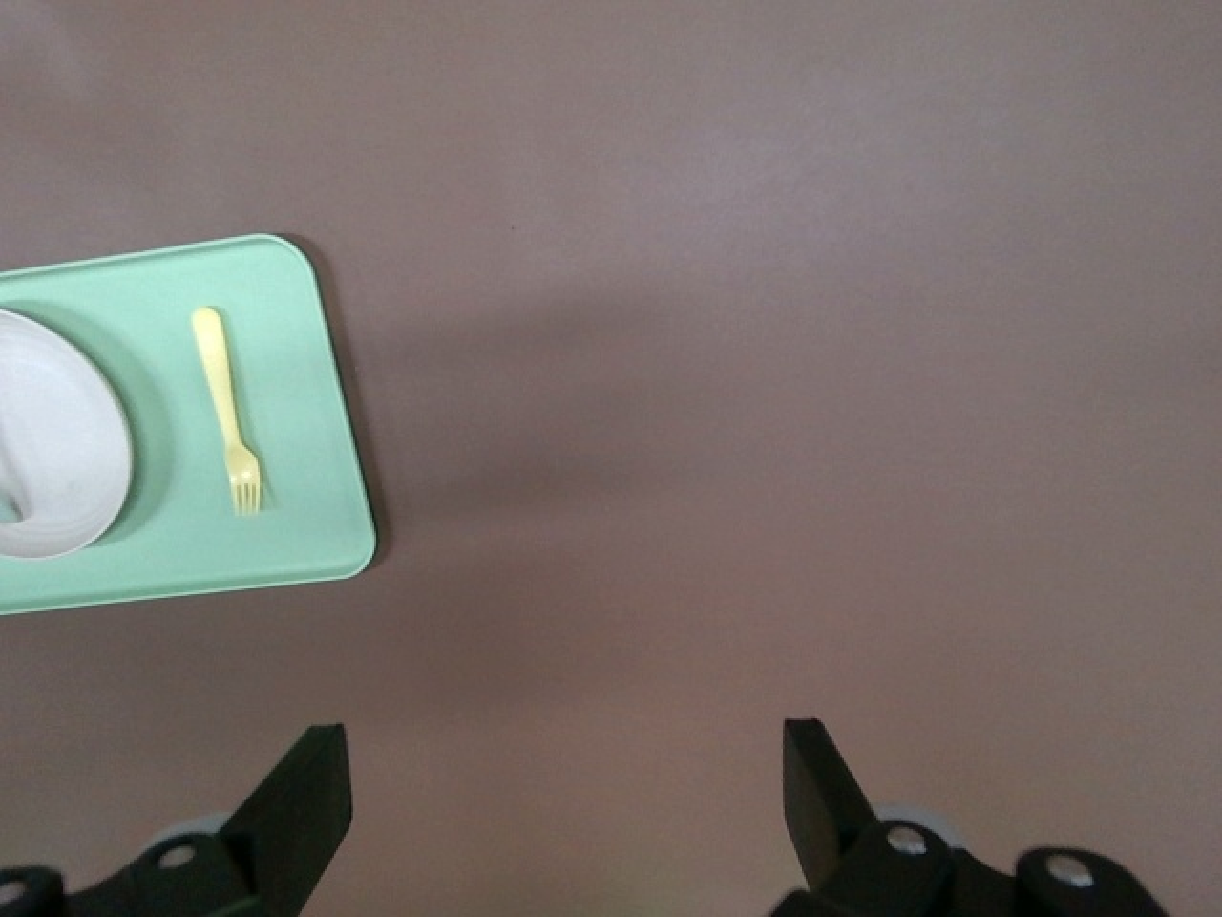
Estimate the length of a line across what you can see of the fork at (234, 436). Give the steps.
Actual span ≈ 15.9 cm
Edge pixels: (206, 308), (252, 513)
Span in pixels = sqrt((252 - 206)^2 + (513 - 308)^2) = 210 px
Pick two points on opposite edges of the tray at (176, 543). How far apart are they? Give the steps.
Actual span ≈ 27.2 cm
Edge pixels: (154, 251), (190, 593)
Span in pixels = sqrt((190 - 154)^2 + (593 - 251)^2) = 344 px
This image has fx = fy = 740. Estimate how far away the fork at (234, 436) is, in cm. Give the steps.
Depth = focal length * actual span / span in pixels = 740 * 15.9 / 210 = 56.0 cm
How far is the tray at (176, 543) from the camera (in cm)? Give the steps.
Depth = focal length * actual span / span in pixels = 740 * 27.2 / 344 = 58.5 cm
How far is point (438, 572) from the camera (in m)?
0.591
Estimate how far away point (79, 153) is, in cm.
51.2
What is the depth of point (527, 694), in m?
0.619
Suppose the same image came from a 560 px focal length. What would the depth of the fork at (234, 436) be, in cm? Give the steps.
Depth = focal length * actual span / span in pixels = 560 * 15.9 / 210 = 42.4 cm
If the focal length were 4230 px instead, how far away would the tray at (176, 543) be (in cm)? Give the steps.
Depth = focal length * actual span / span in pixels = 4230 * 27.2 / 344 = 334.5 cm
